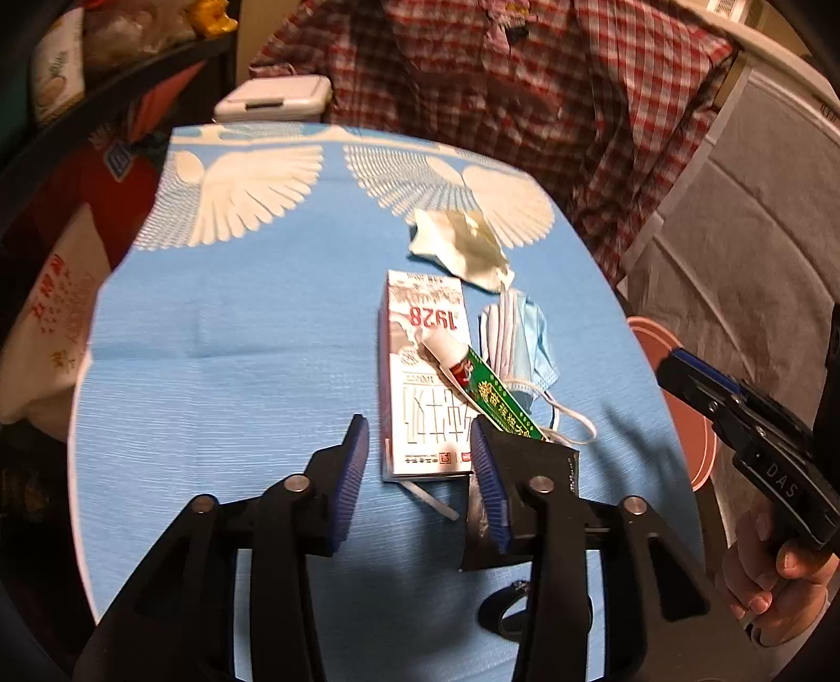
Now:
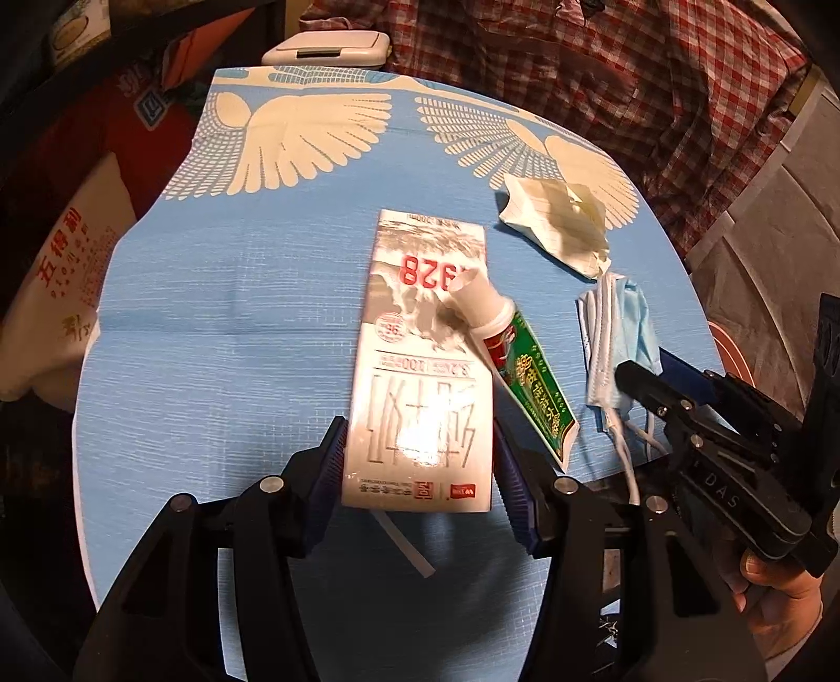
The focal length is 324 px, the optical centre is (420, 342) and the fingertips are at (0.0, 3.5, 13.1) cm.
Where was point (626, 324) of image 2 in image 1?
[527, 333]
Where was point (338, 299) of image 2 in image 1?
[278, 325]
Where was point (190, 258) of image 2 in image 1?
[161, 299]
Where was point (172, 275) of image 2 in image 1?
[148, 313]
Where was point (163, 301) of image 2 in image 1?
[142, 334]
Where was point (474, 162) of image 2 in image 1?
[393, 202]
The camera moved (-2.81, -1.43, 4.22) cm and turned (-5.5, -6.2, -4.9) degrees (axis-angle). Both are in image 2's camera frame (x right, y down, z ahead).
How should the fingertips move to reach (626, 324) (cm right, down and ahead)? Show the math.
In image 1: (527, 333)
Lens distortion: too large to triangulate
Estimated depth ≈ 16.5 cm
Right of the camera ≈ 12.3 cm
Down from the camera ≈ -1.0 cm
Offset = (right, down, depth) − fingertips = (12.3, -1.0, 16.5) − (0.0, 3.5, 13.1) = (12.3, -4.5, 3.4) cm
Between the fingers? no
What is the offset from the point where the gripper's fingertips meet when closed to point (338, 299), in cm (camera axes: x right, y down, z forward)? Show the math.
In image 1: (278, 325)
Lens distortion: too large to triangulate
Estimated depth ≈ 15.6 cm
Right of the camera ≈ -4.1 cm
Down from the camera ≈ -2.1 cm
Offset = (right, down, depth) − fingertips = (-4.1, -2.1, 15.6) − (0.0, 3.5, 13.1) = (-4.1, -5.6, 2.5) cm
Between the fingers? no
